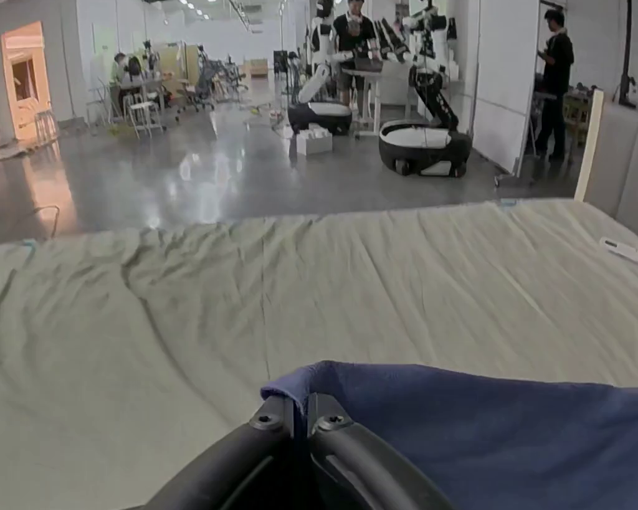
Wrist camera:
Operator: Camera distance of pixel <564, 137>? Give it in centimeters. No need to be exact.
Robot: About 337 cm
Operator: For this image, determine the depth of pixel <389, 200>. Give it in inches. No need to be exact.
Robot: About 89 in
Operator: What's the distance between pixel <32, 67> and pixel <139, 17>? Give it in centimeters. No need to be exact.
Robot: About 237 cm
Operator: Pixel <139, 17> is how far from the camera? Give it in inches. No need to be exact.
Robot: About 212 in
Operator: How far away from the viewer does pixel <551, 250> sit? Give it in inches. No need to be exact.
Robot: About 29 in
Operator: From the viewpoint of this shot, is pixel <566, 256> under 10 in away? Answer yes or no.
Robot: No
